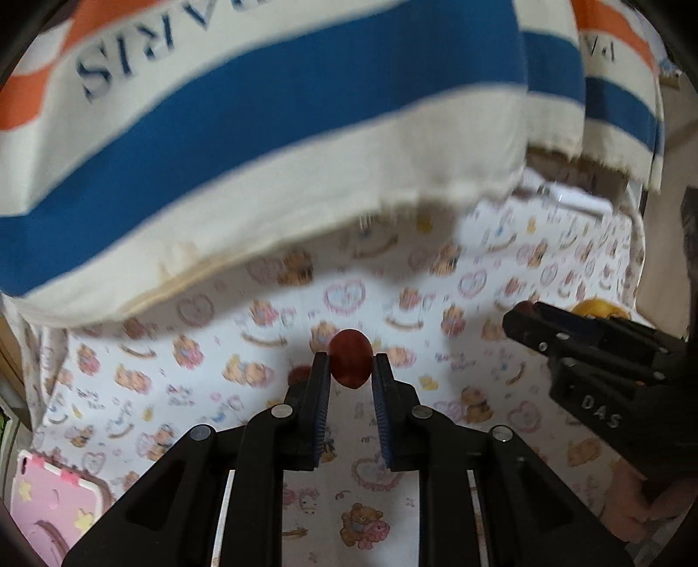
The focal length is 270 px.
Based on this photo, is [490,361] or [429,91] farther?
[490,361]

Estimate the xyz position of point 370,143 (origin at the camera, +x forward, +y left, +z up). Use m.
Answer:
(0.114, -0.011, 0.070)

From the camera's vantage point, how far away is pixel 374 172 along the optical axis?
120mm

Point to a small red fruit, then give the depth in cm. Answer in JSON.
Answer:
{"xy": [350, 363], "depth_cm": 11.8}

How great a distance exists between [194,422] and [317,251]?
0.18 m

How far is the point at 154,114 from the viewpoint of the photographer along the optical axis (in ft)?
0.30

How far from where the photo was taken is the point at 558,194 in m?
0.23

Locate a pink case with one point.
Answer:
(48, 502)

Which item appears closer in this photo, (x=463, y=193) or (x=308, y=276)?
(x=463, y=193)

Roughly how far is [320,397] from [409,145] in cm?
10.9

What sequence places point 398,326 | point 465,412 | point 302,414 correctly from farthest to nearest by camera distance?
1. point 398,326
2. point 465,412
3. point 302,414

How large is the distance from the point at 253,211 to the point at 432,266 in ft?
0.54

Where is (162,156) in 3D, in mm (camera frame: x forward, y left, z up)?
(102, 96, 70)

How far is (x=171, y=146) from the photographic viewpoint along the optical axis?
10.1cm

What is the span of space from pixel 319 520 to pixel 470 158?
212mm

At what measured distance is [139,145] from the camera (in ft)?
0.31

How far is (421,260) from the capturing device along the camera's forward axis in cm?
22.5

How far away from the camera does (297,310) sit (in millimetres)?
227

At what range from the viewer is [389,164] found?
115 millimetres
